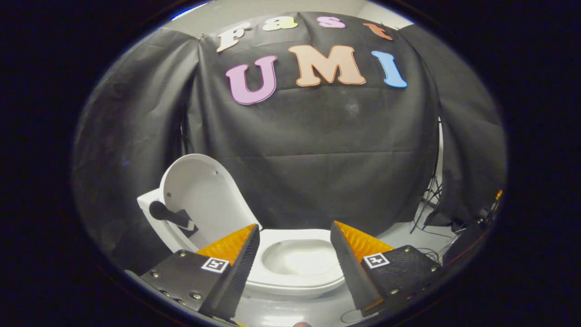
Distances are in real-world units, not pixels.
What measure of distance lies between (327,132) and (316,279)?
67.7 cm

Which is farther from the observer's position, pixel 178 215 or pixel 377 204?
pixel 377 204

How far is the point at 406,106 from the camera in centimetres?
55.7

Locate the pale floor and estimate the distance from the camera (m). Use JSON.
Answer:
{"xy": [399, 236], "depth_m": 0.696}

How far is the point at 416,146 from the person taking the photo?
0.596m

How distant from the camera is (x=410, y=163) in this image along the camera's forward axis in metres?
0.627

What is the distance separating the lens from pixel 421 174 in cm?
63.8

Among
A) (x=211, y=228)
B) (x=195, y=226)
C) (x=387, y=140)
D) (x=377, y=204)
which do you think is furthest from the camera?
(x=377, y=204)

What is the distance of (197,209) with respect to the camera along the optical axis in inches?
14.59

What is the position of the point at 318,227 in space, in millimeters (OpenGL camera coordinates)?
(143, -393, -814)

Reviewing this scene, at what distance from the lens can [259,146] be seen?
0.758m

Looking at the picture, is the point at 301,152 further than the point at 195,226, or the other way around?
the point at 301,152

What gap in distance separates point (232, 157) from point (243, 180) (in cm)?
16.9

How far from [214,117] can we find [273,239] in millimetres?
812

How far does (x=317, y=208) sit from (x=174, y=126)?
3.110 feet

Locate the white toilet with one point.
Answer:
(295, 284)

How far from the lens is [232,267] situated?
7.1 cm

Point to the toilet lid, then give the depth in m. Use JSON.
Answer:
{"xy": [204, 195], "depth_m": 0.417}

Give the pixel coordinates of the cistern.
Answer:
(147, 200)

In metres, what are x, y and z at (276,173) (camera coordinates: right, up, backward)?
(-0.094, -0.026, -0.774)

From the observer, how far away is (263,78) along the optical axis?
2.155 ft
